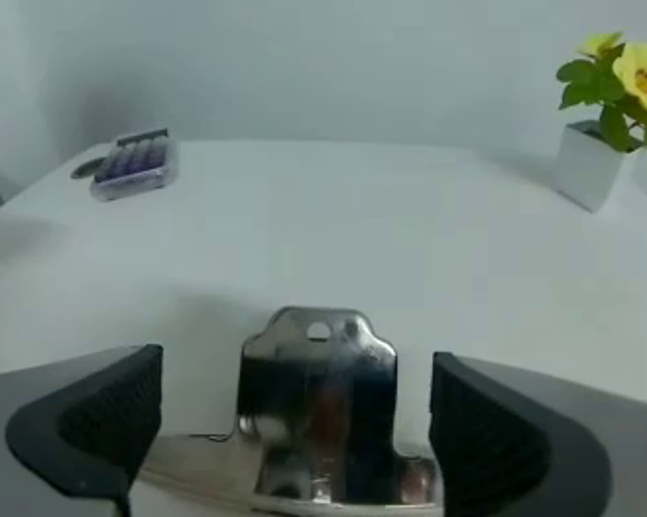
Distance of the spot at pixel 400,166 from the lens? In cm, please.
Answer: 30.7
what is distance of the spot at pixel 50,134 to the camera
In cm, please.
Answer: 57.3
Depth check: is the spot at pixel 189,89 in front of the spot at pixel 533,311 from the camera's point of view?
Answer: no
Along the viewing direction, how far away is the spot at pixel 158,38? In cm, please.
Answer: 38.0
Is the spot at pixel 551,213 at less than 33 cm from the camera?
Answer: yes
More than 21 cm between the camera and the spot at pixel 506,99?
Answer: yes
